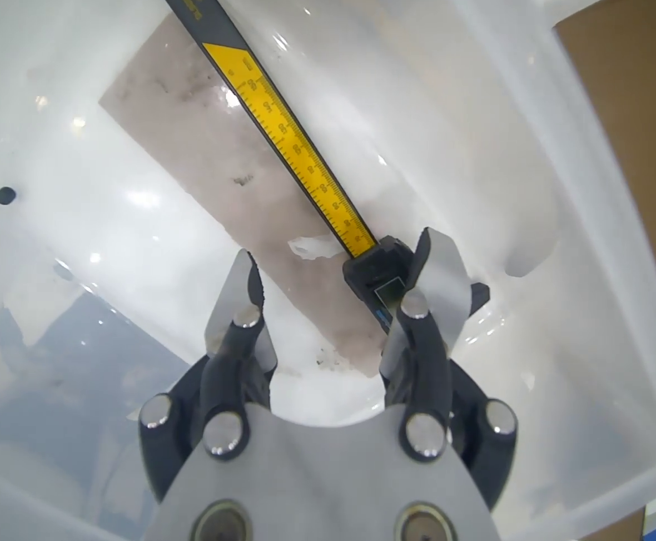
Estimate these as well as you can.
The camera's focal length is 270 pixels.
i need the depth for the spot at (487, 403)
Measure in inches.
The depth is 2.7in.

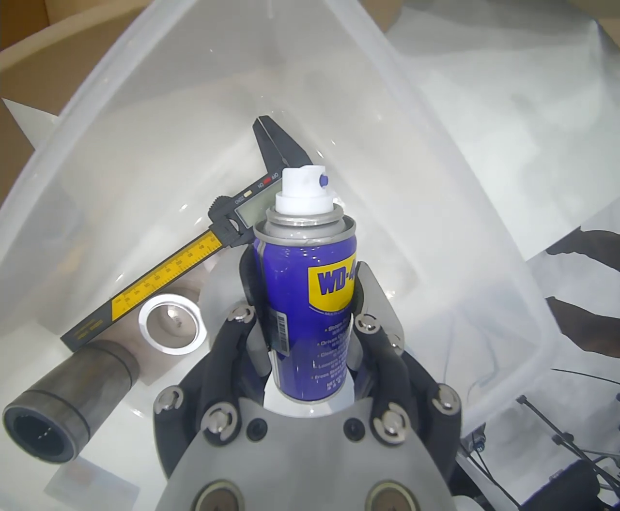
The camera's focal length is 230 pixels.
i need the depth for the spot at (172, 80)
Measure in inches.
The depth is 5.5in.

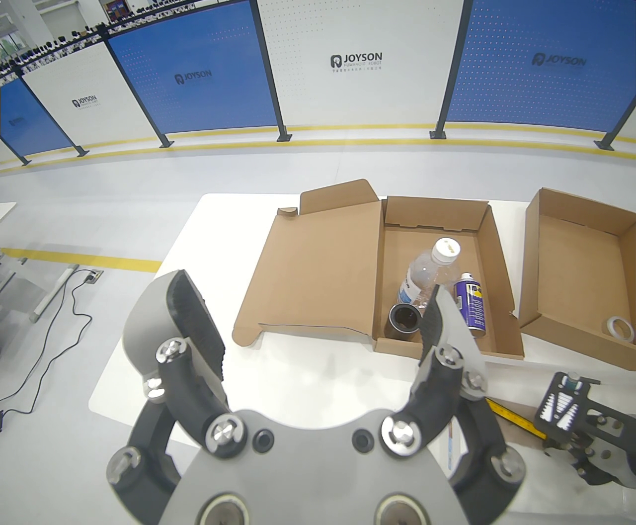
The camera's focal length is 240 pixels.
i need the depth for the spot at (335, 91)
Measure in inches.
The depth is 80.0in.

